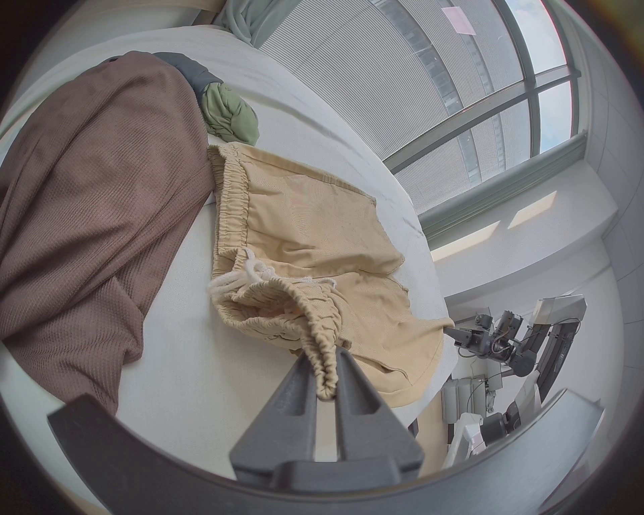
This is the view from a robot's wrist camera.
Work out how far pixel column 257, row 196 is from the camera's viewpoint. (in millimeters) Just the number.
174
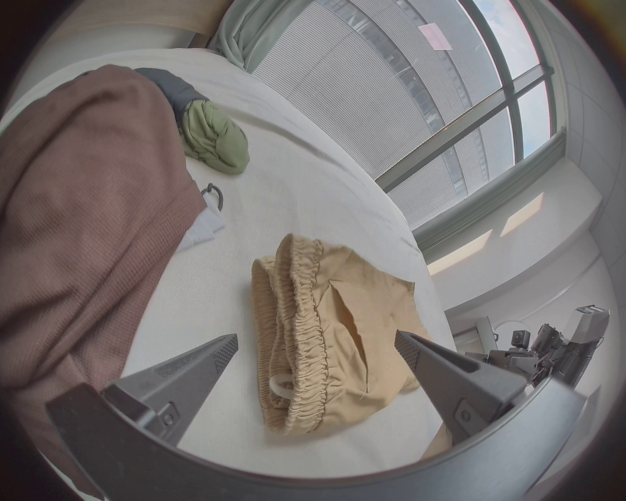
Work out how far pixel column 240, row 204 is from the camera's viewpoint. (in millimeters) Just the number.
199
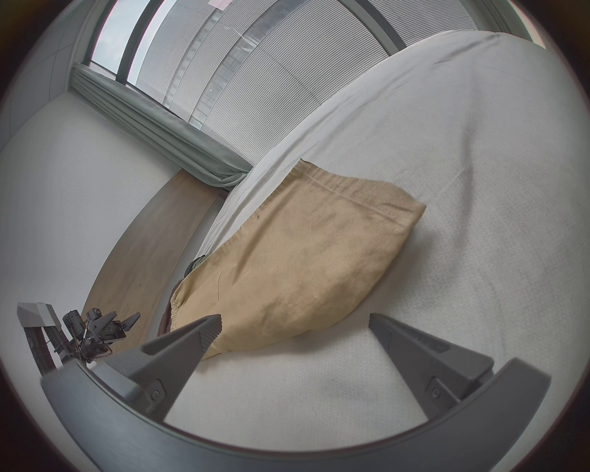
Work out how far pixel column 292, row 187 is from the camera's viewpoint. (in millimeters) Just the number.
263
